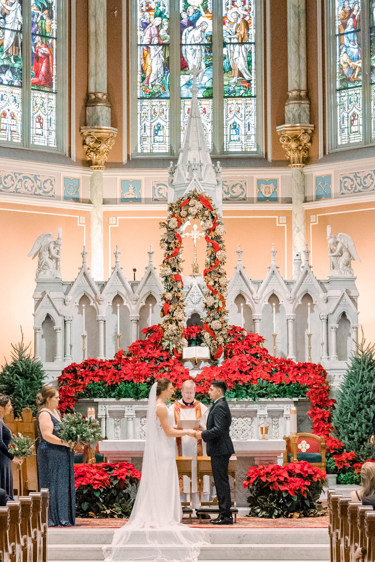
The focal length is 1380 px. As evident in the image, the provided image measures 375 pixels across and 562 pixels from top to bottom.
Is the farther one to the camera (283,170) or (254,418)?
(283,170)

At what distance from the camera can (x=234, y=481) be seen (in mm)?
16938

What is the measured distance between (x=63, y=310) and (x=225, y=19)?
7.69m

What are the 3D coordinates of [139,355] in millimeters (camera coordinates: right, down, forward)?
(-727, 1125, 20819)

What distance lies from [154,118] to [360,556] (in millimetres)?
17619

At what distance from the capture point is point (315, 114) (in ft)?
86.0

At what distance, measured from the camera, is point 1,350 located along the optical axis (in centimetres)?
2438

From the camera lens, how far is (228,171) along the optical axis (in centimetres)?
2618

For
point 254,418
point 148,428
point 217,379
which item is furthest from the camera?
point 254,418

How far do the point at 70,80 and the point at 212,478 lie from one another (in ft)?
40.4

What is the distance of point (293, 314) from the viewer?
22549mm

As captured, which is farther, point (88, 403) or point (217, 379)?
point (88, 403)

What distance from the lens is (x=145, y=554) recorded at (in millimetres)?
13501

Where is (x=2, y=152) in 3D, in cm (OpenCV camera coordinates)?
(-339, -236, 2508)

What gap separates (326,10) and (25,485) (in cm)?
1216

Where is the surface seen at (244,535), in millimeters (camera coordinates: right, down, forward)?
(574, 2576, 14151)

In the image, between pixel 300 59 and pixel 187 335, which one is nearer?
pixel 187 335

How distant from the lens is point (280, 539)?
14204 mm

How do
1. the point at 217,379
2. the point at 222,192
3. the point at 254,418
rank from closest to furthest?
the point at 217,379
the point at 254,418
the point at 222,192

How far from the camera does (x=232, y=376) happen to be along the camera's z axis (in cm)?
1973

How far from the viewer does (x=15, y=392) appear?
71.1 feet

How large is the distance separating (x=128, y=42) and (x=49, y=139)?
2.59 meters

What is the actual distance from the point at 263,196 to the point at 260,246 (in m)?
0.97
